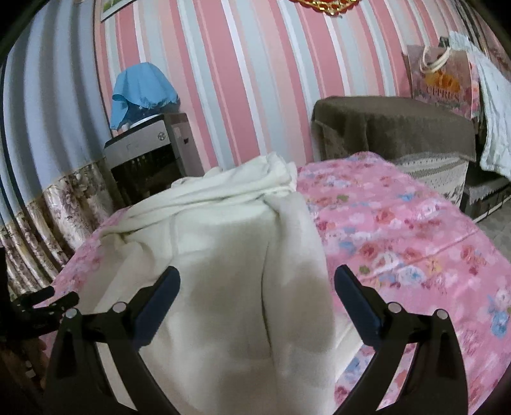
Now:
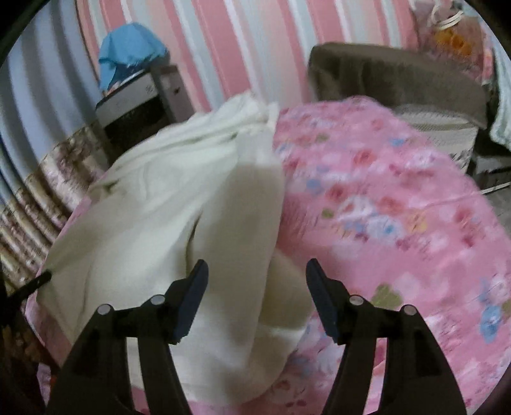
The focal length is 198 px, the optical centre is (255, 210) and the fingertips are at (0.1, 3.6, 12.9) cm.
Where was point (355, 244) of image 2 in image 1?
[391, 291]
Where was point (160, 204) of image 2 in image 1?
[194, 262]
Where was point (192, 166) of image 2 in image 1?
[223, 225]
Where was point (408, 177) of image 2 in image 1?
[421, 228]
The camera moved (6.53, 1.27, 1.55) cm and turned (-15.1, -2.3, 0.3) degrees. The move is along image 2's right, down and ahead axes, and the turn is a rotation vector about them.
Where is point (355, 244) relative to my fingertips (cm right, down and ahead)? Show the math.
Match in image 1: (391, 291)
Lens distortion: too large to triangulate
Depth ≈ 15.9 cm
Right of the camera ≈ 9.0 cm
Down from the camera ≈ 3.1 cm
Offset = (right, down, depth) − fingertips = (9.0, 3.1, 15.9) − (0.1, 3.6, 12.9) = (8.9, -0.5, 3.0) cm
Between the fingers? no
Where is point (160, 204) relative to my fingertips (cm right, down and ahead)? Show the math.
Match in image 1: (194, 262)
Lens distortion: too large to triangulate
Depth ≈ 26.9 cm
Right of the camera ≈ -14.1 cm
Down from the camera ≈ -0.8 cm
Offset = (right, down, depth) − fingertips = (-14.1, -0.8, 26.9) − (0.1, 3.6, 12.9) = (-14.2, -4.4, 14.0) cm
Between the fingers? no
